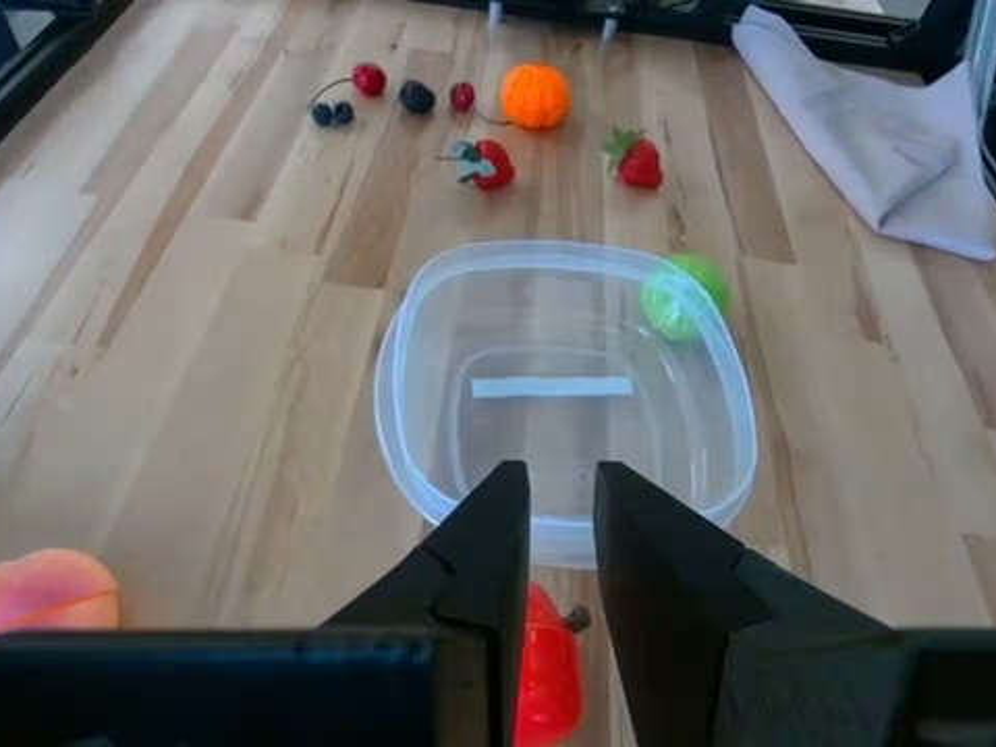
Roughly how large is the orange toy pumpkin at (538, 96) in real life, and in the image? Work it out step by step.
True size ≈ 4.9 cm
Edge pixels: (501, 96), (567, 96)
Size in pixels = 567 - 501 = 66 px
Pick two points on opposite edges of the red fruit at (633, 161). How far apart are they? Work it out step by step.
True size ≈ 4.0 cm
Edge pixels: (633, 131), (633, 185)
Size in pixels = 185 - 131 = 54 px
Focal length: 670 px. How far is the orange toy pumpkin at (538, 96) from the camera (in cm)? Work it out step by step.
Distance = focal length · true size / size in pixels = 670 · 4.9 / 66 = 49.7 cm
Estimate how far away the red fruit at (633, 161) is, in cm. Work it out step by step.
Distance = focal length · true size / size in pixels = 670 · 4.0 / 54 = 49.6 cm
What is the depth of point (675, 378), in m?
0.371
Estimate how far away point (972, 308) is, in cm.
43.8
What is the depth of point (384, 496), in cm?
31.4
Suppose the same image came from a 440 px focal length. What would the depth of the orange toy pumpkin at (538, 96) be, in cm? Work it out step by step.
Distance = focal length · true size / size in pixels = 440 · 4.9 / 66 = 32.7 cm
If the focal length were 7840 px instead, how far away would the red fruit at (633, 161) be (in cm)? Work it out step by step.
Distance = focal length · true size / size in pixels = 7840 · 4.0 / 54 = 580.7 cm
